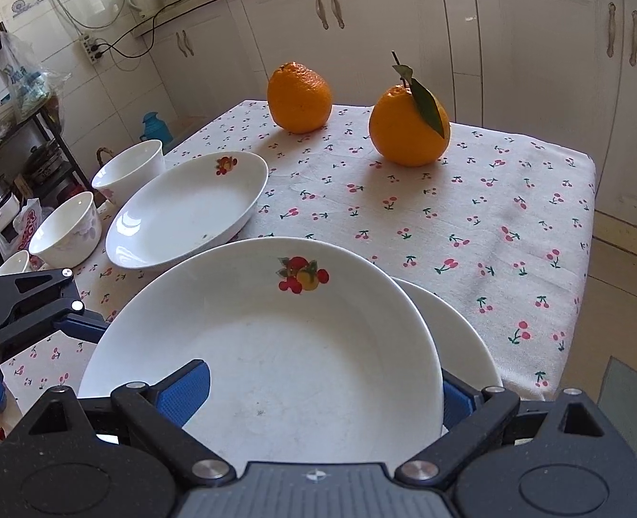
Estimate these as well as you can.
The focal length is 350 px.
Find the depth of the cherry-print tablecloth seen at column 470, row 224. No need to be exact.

The z-distance from the camera to the cherry-print tablecloth seen at column 470, row 224 is 27 cm.

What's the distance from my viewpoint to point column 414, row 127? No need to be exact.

The photo places point column 414, row 127 at a depth of 30 cm.

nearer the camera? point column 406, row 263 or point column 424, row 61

Between point column 406, row 263 and point column 424, row 61, the one that comes first in depth is point column 406, row 263.

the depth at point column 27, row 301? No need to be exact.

Looking through the camera, point column 27, row 301 is about 16 cm away.

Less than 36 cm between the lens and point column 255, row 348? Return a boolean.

true

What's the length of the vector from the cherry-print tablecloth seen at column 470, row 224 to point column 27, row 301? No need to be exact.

Measured in 3D, the distance from the cherry-print tablecloth seen at column 470, row 224 to point column 27, row 301 is 32 cm.

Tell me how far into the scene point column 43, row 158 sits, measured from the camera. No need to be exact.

Along the camera's viewing axis, point column 43, row 158 is 120 cm out.

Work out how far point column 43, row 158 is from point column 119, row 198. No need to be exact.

The vector from point column 43, row 158 to point column 119, row 198 has a length of 133 cm.

